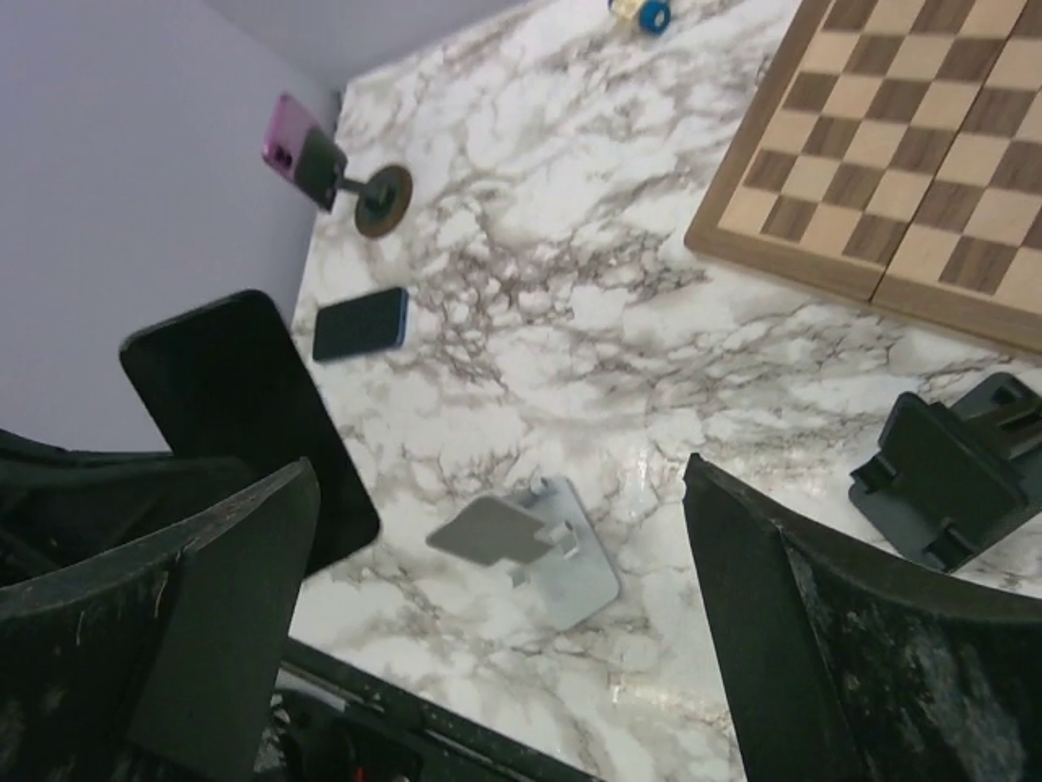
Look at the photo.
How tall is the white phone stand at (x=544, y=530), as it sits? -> Around 4.4 in.
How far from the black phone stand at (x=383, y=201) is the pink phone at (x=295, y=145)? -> Around 4.7 in.
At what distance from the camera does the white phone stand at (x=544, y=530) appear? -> Around 19.3 in.
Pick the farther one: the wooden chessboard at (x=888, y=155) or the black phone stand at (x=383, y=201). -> The black phone stand.
